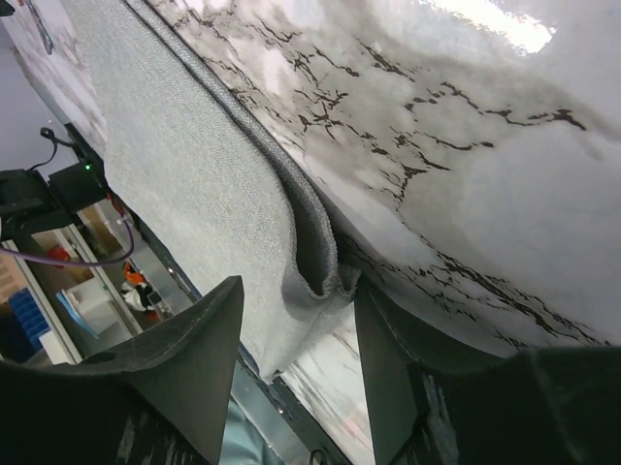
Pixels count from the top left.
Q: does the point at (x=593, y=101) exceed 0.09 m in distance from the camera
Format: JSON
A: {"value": false}
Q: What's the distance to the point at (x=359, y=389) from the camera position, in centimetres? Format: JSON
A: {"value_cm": 22.1}
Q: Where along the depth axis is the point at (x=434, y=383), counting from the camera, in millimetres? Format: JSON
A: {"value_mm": 53}
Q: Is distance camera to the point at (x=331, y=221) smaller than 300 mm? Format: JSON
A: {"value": true}
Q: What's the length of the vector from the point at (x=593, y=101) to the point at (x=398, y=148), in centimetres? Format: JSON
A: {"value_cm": 4.4}
